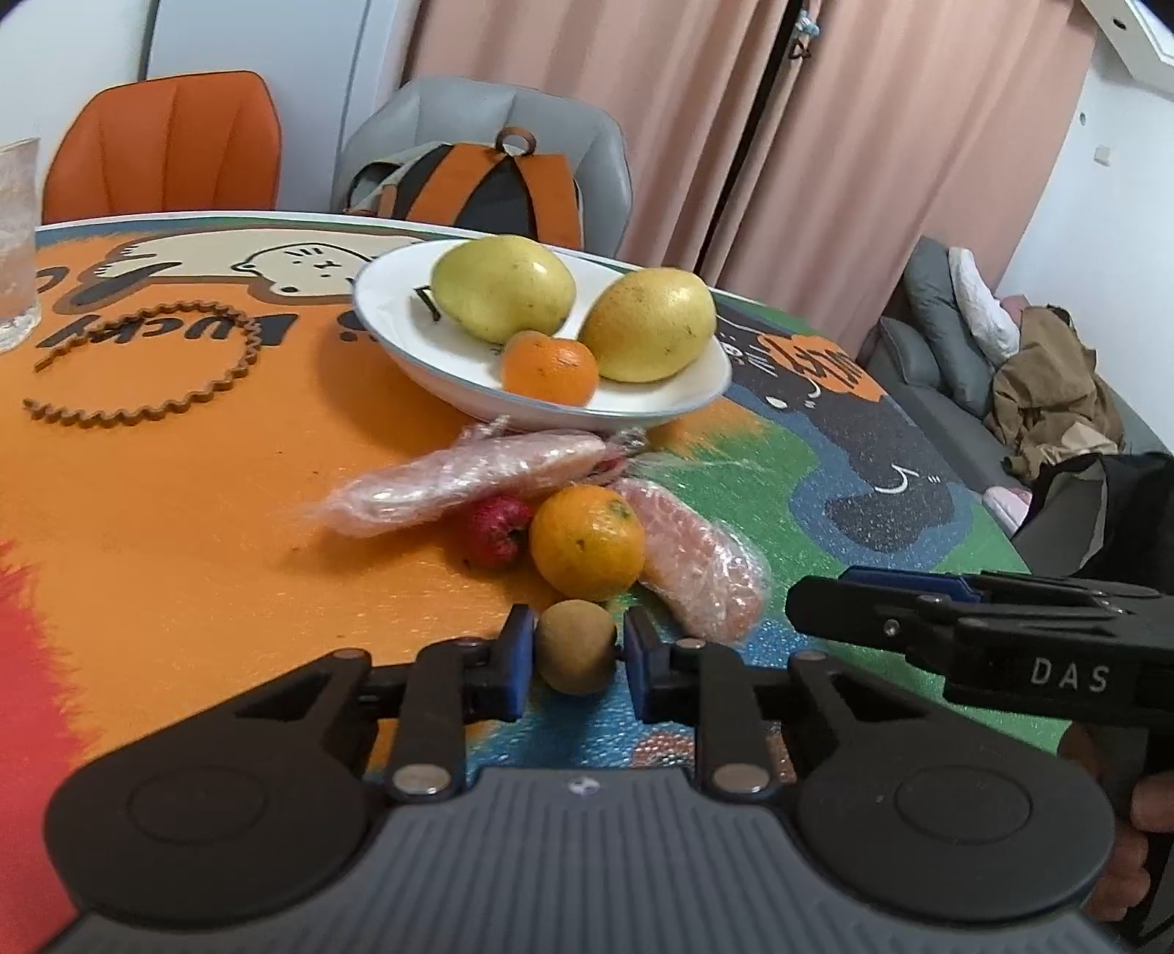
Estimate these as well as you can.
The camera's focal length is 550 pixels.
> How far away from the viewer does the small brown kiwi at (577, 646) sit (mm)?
Its depth is about 139 millimetres.
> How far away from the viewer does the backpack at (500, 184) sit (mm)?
Its depth is about 693 millimetres.
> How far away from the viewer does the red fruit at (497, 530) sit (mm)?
Its depth is about 177 millimetres.
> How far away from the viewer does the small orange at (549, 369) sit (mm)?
Its depth is about 229 millimetres.
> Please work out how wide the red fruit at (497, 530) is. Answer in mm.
roughly 22 millimetres
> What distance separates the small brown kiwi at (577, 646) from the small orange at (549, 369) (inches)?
It's about 5.1 inches.
